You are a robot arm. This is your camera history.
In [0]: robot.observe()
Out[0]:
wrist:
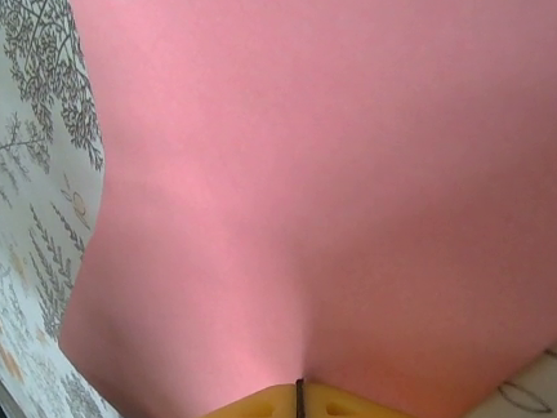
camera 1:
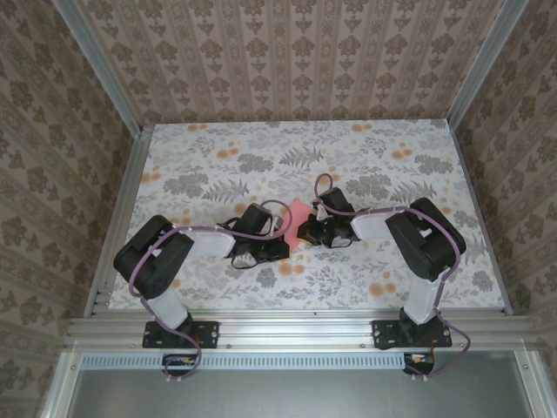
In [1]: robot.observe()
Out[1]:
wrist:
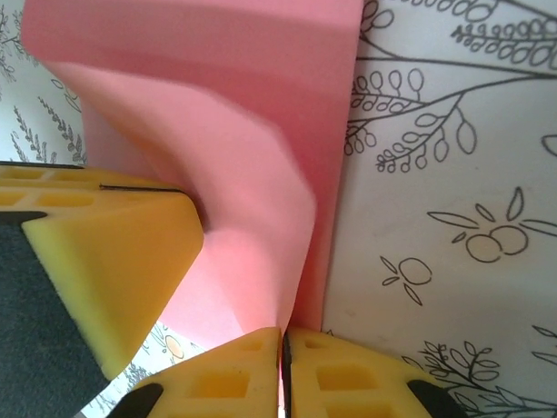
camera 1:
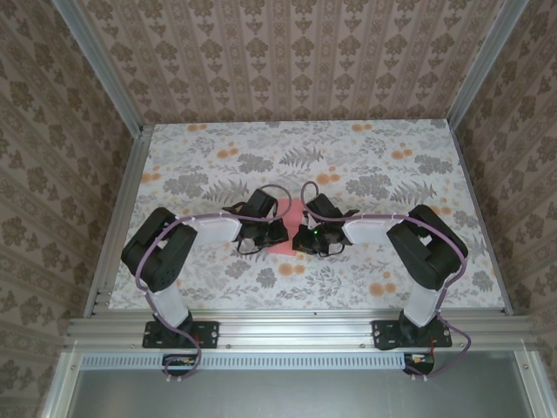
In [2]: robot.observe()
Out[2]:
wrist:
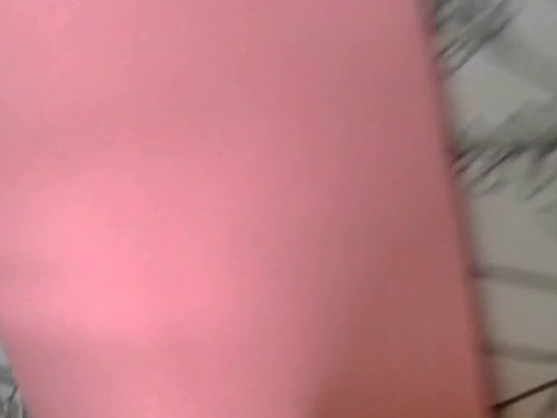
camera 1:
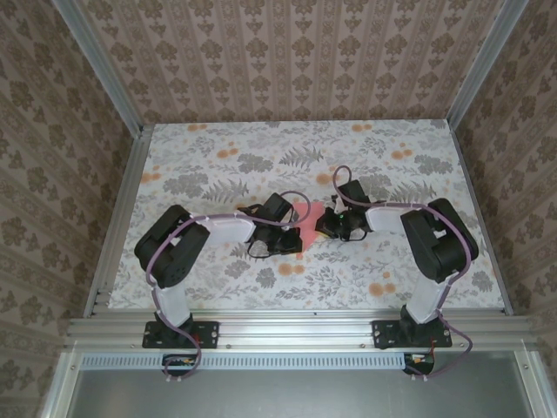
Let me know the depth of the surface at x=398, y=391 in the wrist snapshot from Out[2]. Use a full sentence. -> The distance from the camera to the surface at x=398, y=391 in the wrist snapshot from Out[2] is 7.5 cm.
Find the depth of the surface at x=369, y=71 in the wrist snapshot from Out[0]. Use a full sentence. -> By my estimate, the surface at x=369, y=71 in the wrist snapshot from Out[0] is 6.1 cm from the camera.
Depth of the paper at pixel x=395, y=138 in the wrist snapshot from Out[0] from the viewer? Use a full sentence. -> The depth of the paper at pixel x=395, y=138 in the wrist snapshot from Out[0] is 6.1 cm.
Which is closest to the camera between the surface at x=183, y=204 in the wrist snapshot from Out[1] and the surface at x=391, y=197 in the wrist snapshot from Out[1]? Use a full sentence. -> When the surface at x=183, y=204 in the wrist snapshot from Out[1] and the surface at x=391, y=197 in the wrist snapshot from Out[1] are compared by distance to the camera, the closer is the surface at x=391, y=197 in the wrist snapshot from Out[1].
